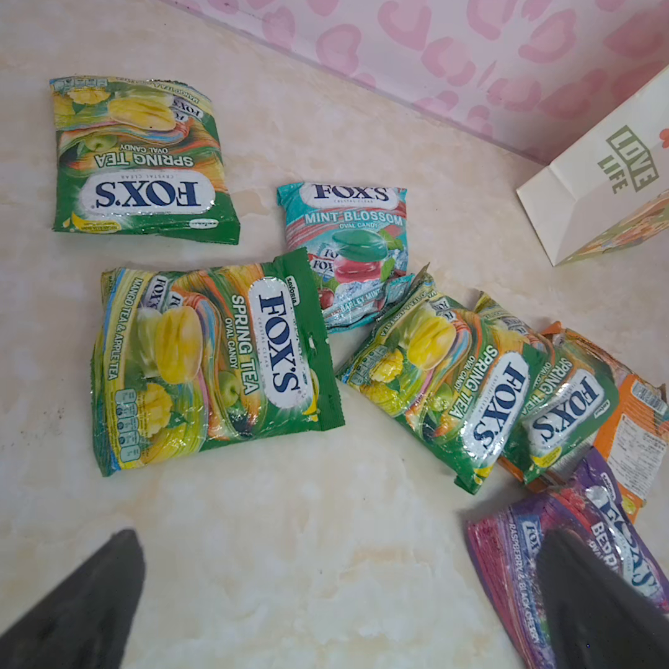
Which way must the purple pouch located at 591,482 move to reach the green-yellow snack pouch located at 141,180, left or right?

left

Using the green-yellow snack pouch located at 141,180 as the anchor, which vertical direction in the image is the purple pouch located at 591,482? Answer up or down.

down

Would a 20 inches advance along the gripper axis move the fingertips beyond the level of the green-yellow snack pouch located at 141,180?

Yes

